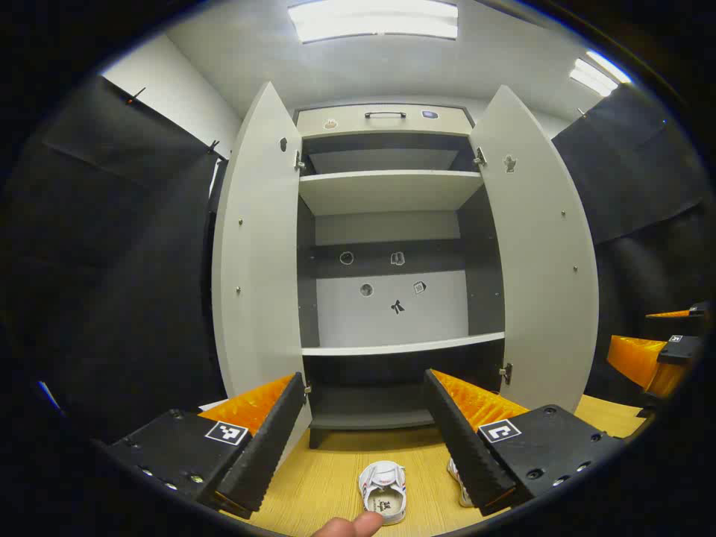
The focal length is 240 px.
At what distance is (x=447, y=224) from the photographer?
72.8 cm

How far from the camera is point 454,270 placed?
2.341 ft

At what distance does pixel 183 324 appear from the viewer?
0.713 metres

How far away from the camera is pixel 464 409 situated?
0.089m

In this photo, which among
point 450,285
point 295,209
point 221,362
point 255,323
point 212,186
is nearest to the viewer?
point 221,362

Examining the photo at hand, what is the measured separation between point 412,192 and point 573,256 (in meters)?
0.460

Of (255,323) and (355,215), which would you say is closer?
(255,323)

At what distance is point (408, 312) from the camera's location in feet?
2.319

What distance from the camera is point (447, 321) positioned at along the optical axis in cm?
70.0

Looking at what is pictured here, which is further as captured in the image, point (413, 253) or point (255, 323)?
point (413, 253)

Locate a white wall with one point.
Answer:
[172, 93]

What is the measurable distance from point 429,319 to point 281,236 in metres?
0.519

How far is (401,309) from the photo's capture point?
0.708 m

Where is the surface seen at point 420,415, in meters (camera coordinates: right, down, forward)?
(0.131, 0.361, 0.411)

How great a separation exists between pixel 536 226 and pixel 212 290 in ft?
1.632

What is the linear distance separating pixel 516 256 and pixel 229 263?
0.490m

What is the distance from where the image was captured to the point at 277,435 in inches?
3.31

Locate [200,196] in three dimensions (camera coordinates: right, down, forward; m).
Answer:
(-0.779, -0.402, 0.938)
